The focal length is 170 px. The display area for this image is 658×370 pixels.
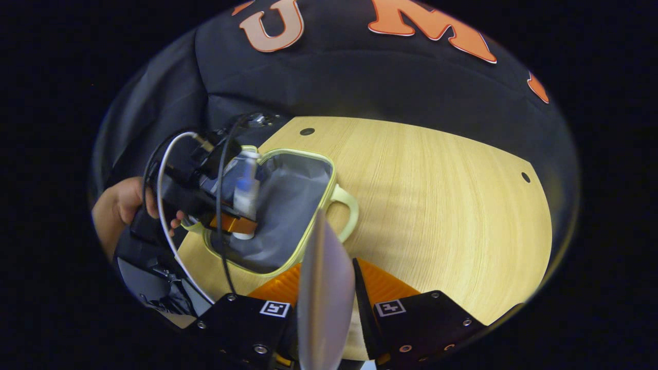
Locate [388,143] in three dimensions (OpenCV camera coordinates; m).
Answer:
(0.176, -0.161, 0.458)

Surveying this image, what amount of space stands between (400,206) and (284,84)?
23.33 inches

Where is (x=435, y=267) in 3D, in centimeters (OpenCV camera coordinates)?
(19.3, 16.0, 22.3)

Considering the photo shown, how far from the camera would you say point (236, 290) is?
0.233m

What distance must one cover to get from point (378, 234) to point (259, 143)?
65.2 cm

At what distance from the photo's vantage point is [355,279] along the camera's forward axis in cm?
10.7

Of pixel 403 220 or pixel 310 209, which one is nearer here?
pixel 403 220

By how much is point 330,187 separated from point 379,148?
0.809 ft

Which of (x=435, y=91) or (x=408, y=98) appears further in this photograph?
(x=408, y=98)

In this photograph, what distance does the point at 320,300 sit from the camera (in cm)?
6.9

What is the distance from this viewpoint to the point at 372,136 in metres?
0.491

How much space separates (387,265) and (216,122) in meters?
0.916

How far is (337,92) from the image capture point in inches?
18.20

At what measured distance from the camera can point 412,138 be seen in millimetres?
463

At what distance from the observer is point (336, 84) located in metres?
0.428

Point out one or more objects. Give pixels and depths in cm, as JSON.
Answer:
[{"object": "thin flat tube", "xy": [325, 298], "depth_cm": 7.2}, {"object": "tabletop", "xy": [437, 205], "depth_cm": 30.6}]

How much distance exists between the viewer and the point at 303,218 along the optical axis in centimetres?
33.5

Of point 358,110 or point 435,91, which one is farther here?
point 358,110
